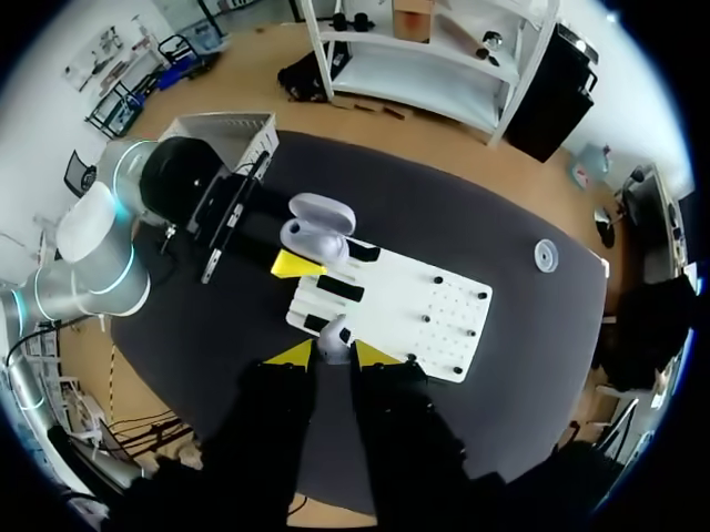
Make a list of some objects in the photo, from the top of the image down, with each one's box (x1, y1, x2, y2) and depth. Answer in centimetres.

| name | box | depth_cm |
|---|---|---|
| black bag | [277, 42, 351, 102] | 127.5 |
| white shelf | [333, 43, 498, 133] | 118.3 |
| white plastic basket | [159, 112, 278, 178] | 45.4 |
| white pegboard | [286, 249, 493, 382] | 32.3 |

